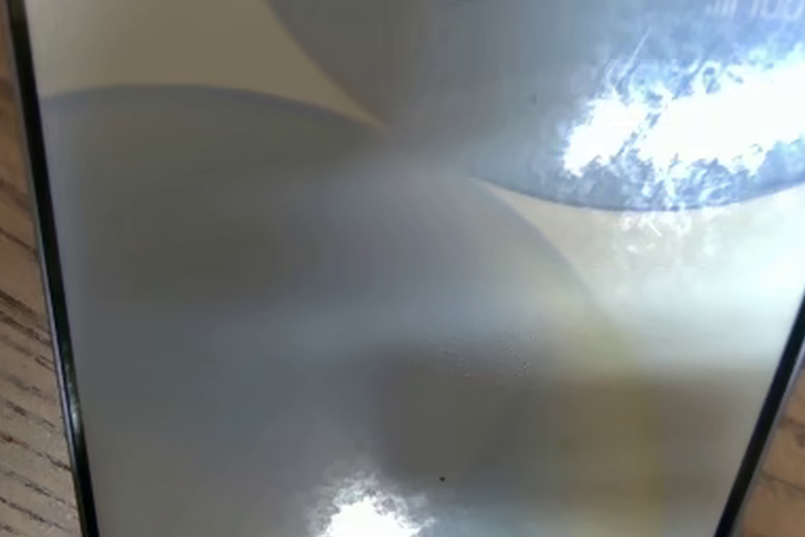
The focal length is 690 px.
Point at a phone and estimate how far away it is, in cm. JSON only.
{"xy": [446, 223], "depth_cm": 6.7}
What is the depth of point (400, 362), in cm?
7.3
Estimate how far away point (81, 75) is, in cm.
6.3
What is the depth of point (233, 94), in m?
0.06
